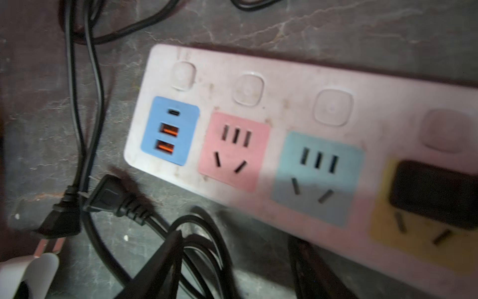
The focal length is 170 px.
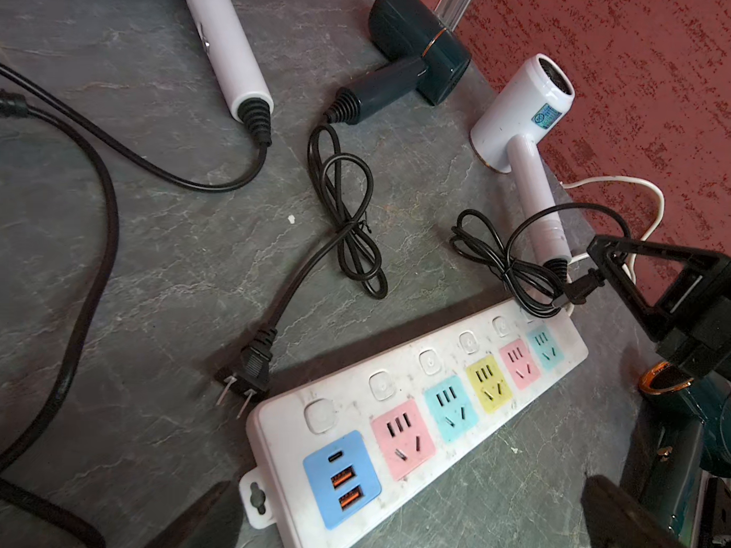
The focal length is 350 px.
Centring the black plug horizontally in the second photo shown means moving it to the right.
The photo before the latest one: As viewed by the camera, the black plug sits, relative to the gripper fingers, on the left.
